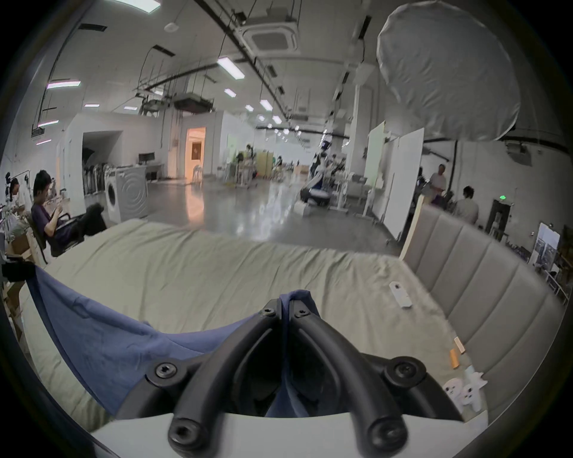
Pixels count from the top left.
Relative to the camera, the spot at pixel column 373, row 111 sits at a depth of 169.8 in.
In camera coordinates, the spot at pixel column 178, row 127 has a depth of 221.2 in.
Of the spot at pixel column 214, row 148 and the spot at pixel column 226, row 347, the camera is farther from the spot at pixel column 214, row 148.
